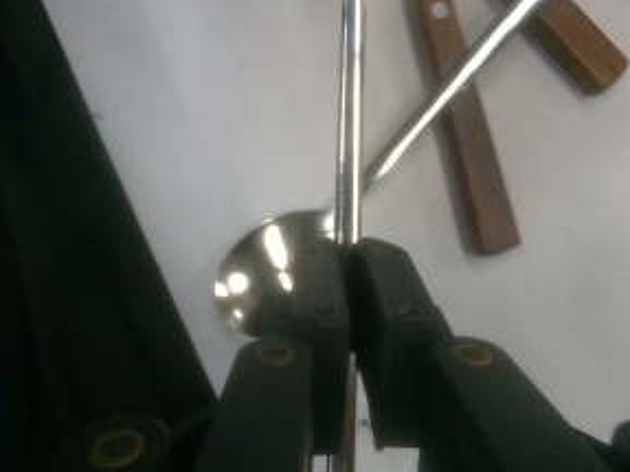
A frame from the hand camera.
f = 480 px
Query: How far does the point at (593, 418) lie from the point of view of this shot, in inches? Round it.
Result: 7
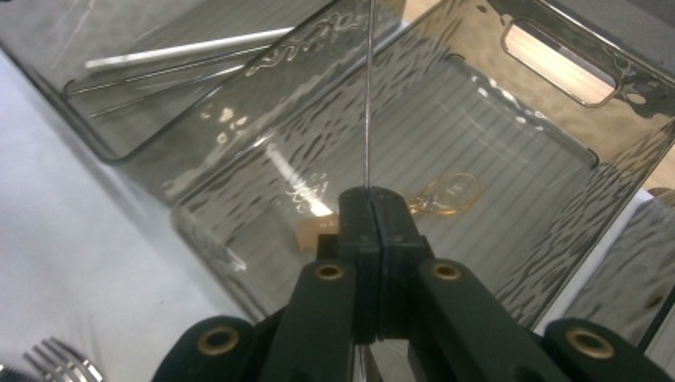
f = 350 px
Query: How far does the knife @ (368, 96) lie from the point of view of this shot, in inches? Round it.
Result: 9
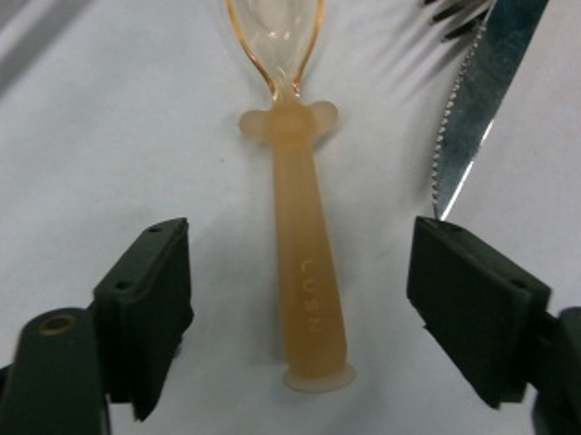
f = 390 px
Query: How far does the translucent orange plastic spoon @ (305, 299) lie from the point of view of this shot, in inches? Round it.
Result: 4
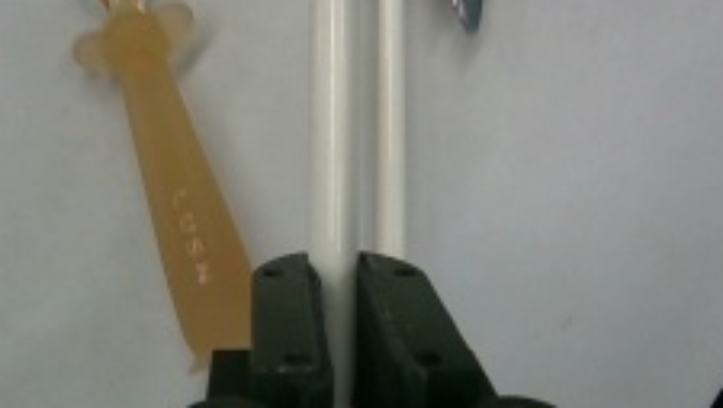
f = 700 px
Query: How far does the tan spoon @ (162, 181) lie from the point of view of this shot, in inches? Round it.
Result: 5
